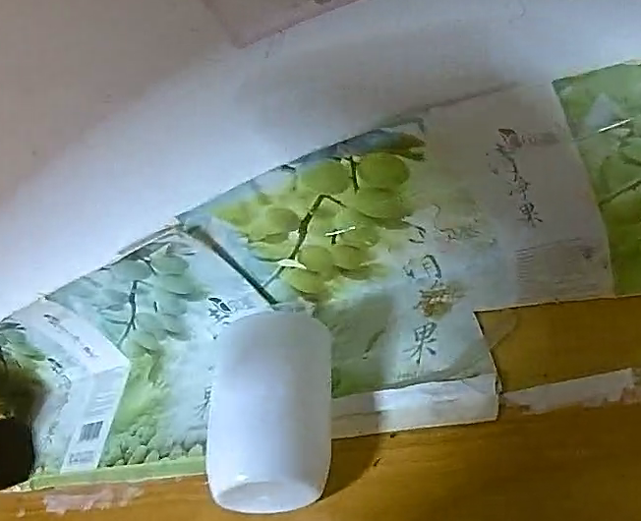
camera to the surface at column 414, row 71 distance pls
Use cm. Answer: Looks like 25.5 centimeters.
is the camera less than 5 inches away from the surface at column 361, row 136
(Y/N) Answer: N.
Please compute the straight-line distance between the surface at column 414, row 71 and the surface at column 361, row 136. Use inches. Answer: Around 1.7 inches.
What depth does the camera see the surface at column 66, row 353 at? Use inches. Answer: The camera is 19.5 inches from the surface at column 66, row 353.
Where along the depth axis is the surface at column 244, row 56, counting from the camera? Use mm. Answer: 265 millimeters or so.
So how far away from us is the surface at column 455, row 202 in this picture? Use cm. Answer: Depth: 30.6 centimeters.
